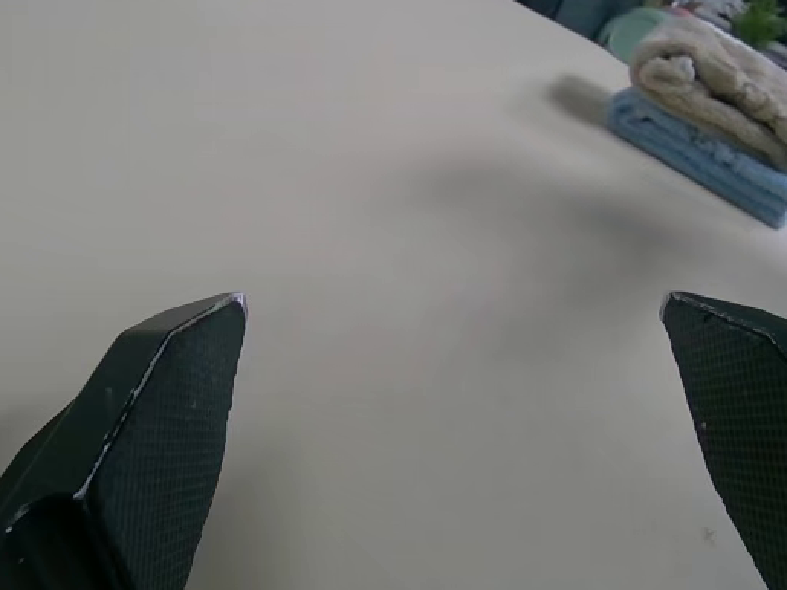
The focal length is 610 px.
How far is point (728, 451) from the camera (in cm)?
8.3
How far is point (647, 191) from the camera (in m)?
0.386
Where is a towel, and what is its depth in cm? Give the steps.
Location: (760, 190)
Edges: (692, 179), (714, 136)
Apparent size = √((714 - 692)² + (179 - 136)²) = 48 px
True size ≈ 3.4 cm
Distance = focal length × true size / apparent size = 610 × 3.4 / 48 = 43.2 cm
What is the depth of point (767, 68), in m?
0.481
